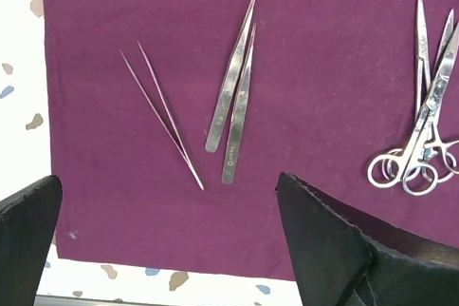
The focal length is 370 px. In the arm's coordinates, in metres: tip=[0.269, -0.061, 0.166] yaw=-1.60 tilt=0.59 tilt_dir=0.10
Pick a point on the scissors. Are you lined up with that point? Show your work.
Scissors: pixel (410, 162)
Going straight down, the gripper lands at: (193, 98)
Error right in the image ~ 0.174 m
Error up in the image ~ -0.047 m
Image right, in the arm's axes = (cos(yaw), sin(yaw)) = (cos(-1.60), sin(-1.60)) = (-0.029, -1.000)
Image up, in the arm's axes = (-sin(yaw), cos(yaw)) = (1.000, -0.029)
Move = error right * image right + error up * image up = 0.174 * (-0.029, -1.000) + (-0.047) * (1.000, -0.029) = (-0.052, -0.173) m
New position = tip + move = (0.269, -0.061) + (-0.052, -0.173) = (0.217, -0.234) m
Distance to move = sqrt((-0.052)**2 + (-0.173)**2) = 0.181 m
Lined up (within 0.02 m)? 0.181 >= 0.02, so no
